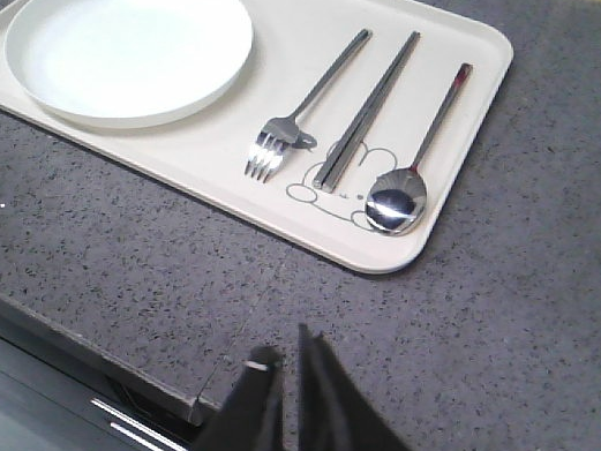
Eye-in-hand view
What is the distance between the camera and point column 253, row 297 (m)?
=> about 0.33 meters
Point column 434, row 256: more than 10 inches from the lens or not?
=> yes
